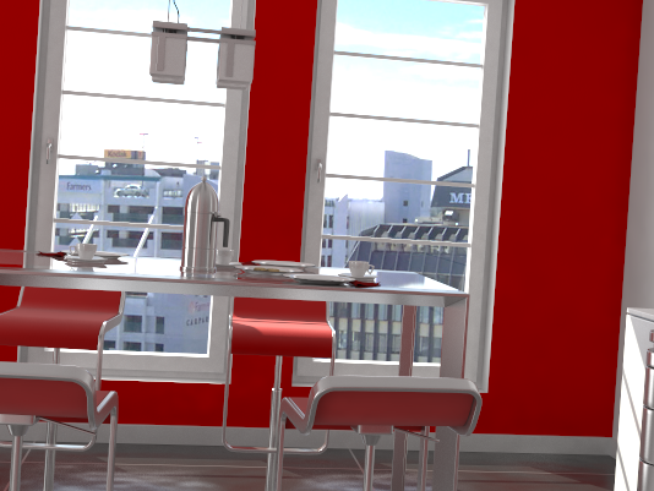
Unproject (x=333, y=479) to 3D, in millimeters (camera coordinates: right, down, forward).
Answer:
(32, 1033, 4844)

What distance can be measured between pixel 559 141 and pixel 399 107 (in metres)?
0.84

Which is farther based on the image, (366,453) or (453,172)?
(453,172)

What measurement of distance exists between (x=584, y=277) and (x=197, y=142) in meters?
2.09

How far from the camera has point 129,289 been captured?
305 cm

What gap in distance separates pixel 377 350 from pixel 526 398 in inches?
31.5

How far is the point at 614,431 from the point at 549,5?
7.31 ft

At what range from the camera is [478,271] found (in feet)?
18.4

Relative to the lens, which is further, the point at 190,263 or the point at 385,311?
the point at 385,311

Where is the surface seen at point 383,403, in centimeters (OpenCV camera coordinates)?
(13, 36, 249)

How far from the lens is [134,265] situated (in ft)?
11.1

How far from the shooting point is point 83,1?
5.30m

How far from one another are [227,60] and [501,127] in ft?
8.56

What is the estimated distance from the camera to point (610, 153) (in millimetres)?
5535

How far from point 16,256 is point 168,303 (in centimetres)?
202

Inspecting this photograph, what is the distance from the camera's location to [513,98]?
5458 mm

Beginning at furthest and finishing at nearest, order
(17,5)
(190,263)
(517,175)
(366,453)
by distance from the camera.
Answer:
(517,175), (17,5), (190,263), (366,453)

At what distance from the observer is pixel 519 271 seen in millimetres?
5509

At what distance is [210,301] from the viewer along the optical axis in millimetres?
5450

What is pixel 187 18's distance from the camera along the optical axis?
17.6 ft

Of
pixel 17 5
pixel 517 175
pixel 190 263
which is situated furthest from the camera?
pixel 517 175

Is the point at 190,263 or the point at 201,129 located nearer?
the point at 190,263

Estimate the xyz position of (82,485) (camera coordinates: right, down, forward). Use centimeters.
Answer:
(-99, 98, 455)
